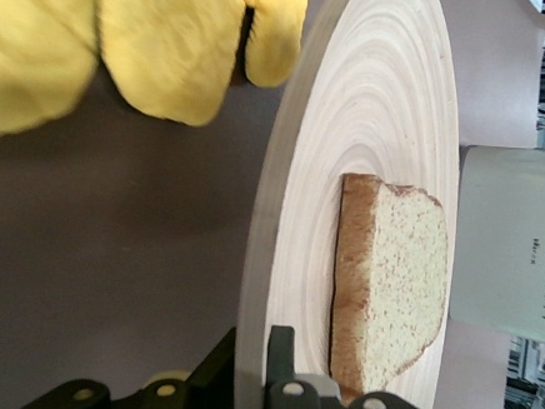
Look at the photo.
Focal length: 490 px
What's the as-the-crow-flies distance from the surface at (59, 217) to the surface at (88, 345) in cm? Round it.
7
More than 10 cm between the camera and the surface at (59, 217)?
Yes.
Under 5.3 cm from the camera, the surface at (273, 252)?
No.
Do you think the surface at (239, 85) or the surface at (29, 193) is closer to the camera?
surface at (29, 193)
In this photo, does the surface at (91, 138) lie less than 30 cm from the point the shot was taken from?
Yes.
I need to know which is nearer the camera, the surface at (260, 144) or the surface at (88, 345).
surface at (88, 345)
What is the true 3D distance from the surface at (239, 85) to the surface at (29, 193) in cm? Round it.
14
